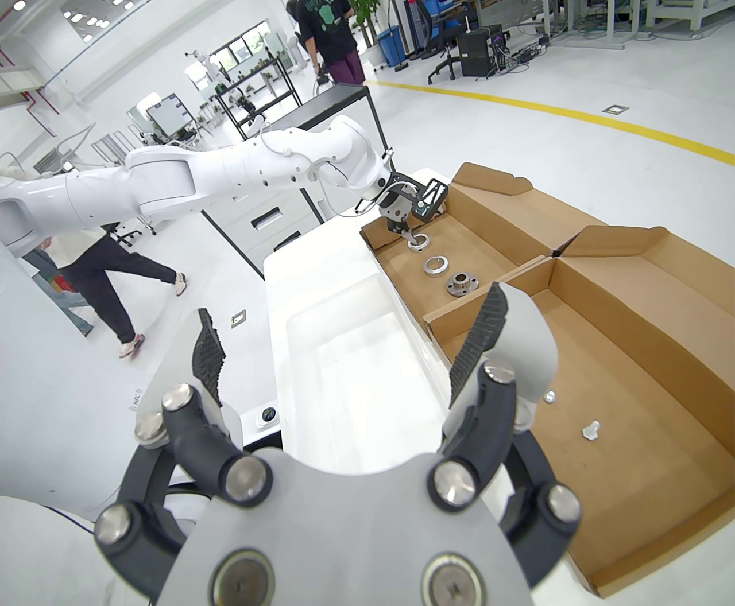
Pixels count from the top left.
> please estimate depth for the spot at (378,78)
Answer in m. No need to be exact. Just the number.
4.42
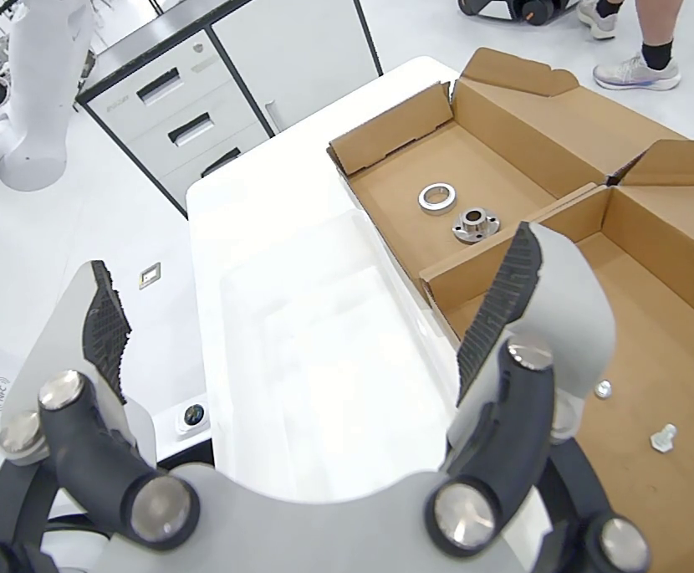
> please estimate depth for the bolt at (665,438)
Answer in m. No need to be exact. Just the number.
0.34
